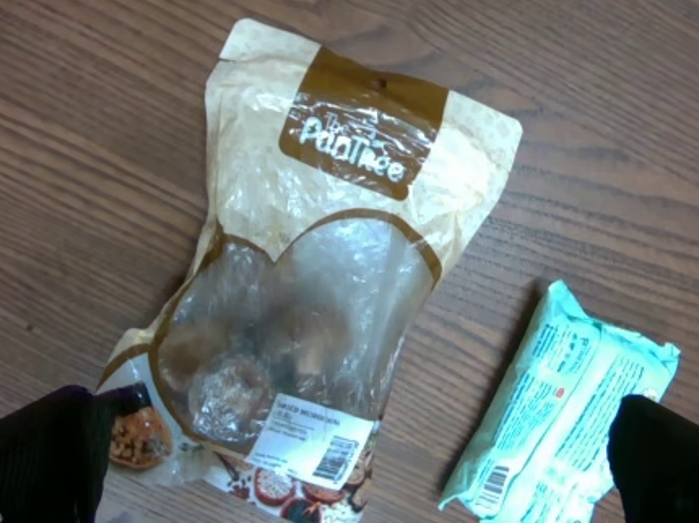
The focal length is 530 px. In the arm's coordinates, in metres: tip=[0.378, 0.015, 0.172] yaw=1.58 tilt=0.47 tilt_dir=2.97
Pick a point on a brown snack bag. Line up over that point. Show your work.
Brown snack bag: at (361, 158)
Where the gripper would land: (322, 307)
Offset right in the picture ≈ 0.018 m
Offset up in the picture ≈ 0.070 m
Picture right, in the arm's axes = (cos(yaw), sin(yaw)) = (cos(1.58), sin(1.58)) = (-0.009, 1.000)
Picture up, in the arm's axes = (-sin(yaw), cos(yaw)) = (-1.000, -0.009)
Move = offset right * picture right + offset up * picture up = 0.018 * (-0.009, 1.000) + 0.070 * (-1.000, -0.009) = (-0.070, 0.017) m
New position = tip + move = (0.378, 0.015) + (-0.070, 0.017) = (0.308, 0.032) m
Length of the move = sqrt((-0.070)^2 + 0.017^2) = 0.072 m
Lined up before the move (within 0.02 m)? 0.072 >= 0.02, so no
